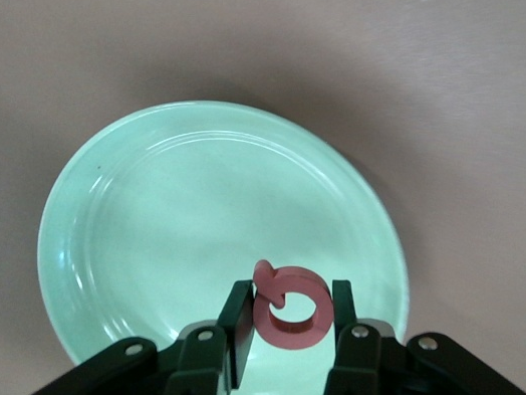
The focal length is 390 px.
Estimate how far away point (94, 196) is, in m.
0.214
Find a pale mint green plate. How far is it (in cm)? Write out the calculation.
Position in the image: (165, 212)
Endpoints: (39, 239), (386, 213)
Span in pixels = √((386 - 39)² + (239 - 213)²) = 348 px
Real span ≈ 18.4 cm
Depth = focal length × real span / span in pixels = 390 × 18.4 / 348 = 20.6 cm
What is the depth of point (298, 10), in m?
0.194
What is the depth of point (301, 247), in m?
0.216
